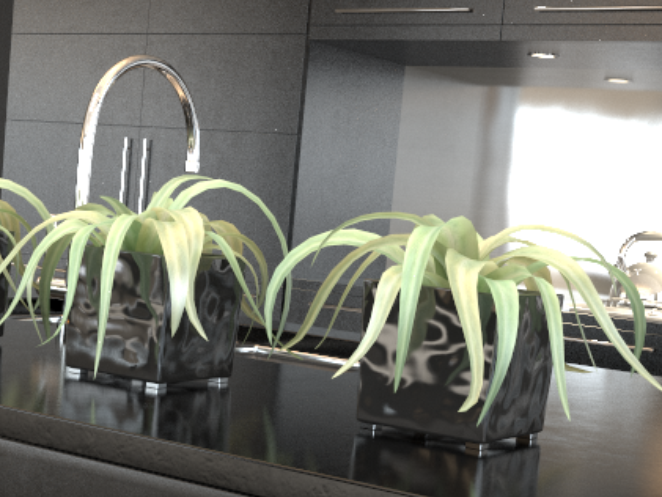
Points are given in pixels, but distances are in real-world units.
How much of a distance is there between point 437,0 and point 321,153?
2.33 feet

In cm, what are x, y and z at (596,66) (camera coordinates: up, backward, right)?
(62, -495, 91)

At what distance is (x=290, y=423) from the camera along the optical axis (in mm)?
1356

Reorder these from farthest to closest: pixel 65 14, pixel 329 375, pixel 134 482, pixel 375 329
pixel 65 14
pixel 329 375
pixel 375 329
pixel 134 482

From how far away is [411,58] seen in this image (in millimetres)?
5170

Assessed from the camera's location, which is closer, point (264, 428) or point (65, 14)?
point (264, 428)

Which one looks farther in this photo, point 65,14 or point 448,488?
point 65,14

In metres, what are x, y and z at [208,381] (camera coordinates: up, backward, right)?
(-0.16, -1.62, -0.14)

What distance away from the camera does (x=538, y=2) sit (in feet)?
14.4

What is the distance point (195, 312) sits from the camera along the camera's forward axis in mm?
1462

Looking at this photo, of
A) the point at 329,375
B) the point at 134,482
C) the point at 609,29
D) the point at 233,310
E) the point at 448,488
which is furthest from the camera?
the point at 609,29

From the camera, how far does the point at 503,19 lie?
4452 mm

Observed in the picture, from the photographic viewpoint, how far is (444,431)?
1323 millimetres

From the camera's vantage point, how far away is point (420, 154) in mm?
5376

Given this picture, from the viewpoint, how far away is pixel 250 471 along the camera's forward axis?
1147 mm

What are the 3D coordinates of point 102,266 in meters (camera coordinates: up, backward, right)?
(-0.02, -1.47, -0.24)

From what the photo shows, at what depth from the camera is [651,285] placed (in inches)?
172

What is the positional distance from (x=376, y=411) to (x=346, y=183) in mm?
3794

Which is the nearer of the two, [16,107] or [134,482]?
[134,482]

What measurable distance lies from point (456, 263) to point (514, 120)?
3972 mm

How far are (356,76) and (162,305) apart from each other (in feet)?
12.1

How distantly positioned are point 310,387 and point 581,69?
3.60 m

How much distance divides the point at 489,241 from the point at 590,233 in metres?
3.70
